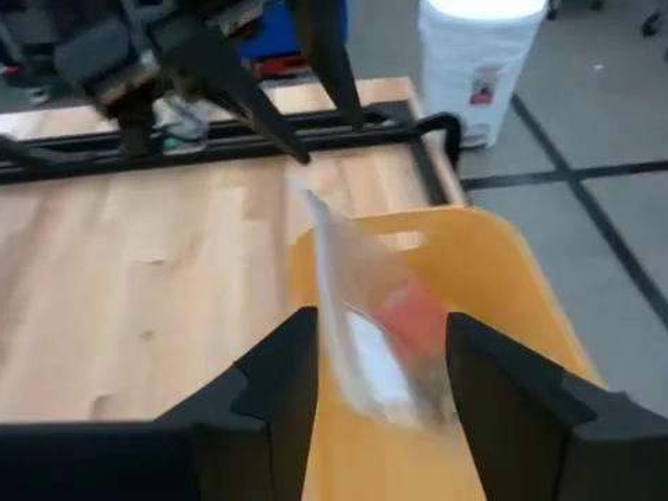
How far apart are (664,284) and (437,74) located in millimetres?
1104

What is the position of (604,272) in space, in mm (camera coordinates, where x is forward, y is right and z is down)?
(1521, 934, 75)

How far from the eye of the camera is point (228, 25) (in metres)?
0.222

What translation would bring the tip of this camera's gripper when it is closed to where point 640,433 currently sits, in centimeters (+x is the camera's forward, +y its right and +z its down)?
(-5.3, 2.6, 0.4)

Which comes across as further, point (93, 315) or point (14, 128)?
point (14, 128)

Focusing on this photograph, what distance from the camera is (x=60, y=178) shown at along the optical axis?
2.018 ft

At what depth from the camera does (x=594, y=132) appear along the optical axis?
6.695ft

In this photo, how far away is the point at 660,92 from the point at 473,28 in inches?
54.17

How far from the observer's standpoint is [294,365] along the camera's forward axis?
0.247ft

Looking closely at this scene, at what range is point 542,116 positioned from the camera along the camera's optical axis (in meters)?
2.152

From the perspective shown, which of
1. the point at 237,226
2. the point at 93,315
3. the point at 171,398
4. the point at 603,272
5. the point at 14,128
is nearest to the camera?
the point at 171,398

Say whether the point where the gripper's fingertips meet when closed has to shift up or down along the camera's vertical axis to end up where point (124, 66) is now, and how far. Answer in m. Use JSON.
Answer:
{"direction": "up", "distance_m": 0.102}

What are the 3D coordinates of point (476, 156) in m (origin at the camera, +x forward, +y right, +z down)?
(1.963, 0.628, -0.412)

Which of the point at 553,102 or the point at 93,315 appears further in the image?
the point at 553,102

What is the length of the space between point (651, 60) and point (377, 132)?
8.742ft

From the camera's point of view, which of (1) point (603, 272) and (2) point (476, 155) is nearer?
(1) point (603, 272)

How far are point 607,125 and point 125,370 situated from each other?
233.0 cm

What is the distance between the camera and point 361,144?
63.1 centimetres

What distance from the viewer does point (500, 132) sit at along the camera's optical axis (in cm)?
207.0

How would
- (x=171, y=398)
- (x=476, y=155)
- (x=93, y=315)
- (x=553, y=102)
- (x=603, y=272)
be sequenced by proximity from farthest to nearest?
(x=553, y=102), (x=476, y=155), (x=603, y=272), (x=93, y=315), (x=171, y=398)

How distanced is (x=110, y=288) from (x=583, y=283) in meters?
1.483

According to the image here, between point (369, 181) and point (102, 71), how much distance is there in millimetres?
417

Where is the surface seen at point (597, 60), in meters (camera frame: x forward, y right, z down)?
(2.485, 1.487, -1.070)

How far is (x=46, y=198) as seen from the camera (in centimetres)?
59.0

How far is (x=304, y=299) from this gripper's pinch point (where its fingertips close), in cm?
26.7

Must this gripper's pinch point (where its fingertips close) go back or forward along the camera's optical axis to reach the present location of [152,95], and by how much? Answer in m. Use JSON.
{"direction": "forward", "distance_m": 0.132}

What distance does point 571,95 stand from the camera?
7.421 ft
